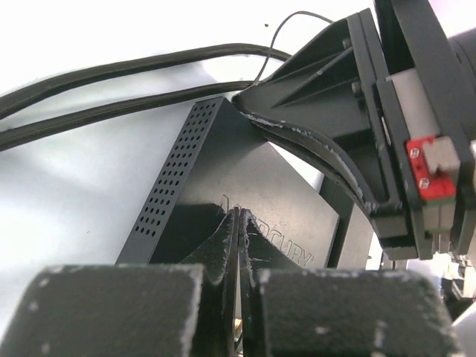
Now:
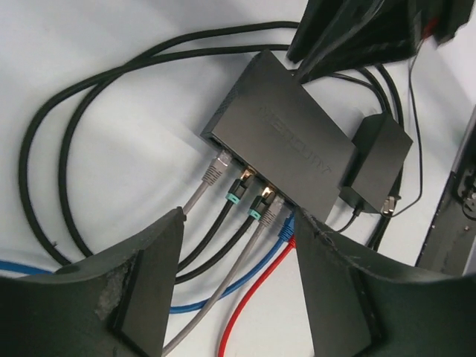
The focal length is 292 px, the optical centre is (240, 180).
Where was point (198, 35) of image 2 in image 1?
[84, 75]
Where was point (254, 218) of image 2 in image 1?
out of view
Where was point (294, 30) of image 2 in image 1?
[249, 54]
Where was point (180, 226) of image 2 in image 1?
on the gripper
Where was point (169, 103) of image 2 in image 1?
[28, 234]
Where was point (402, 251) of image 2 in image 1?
hidden
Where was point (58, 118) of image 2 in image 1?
out of view
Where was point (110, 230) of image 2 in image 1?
out of view
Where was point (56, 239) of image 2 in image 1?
out of view
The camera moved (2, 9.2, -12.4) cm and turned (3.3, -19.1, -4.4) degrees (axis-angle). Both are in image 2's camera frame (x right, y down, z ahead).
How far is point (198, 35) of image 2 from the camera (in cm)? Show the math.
In image 1: (84, 75)
Lens distortion: small
Without the rotation = (84, 75) rotated by (-3.3, 19.1, 4.4) degrees = (202, 97)
Shift in y = 97 - 35 = 62 px
Pixels from centre = 97 - 180 = -83 px
Depth = (focal length * move down - pixels from centre * move ahead) / shift = (292 * 9.2 - (-83) * (-12.4)) / 62 = (2686.4 - 1029.2) / 62 = 1657.2 / 62 = 26.7 cm
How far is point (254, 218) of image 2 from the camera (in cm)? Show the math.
In image 1: out of view, so can't triangulate
Depth ≈ 27.6 cm
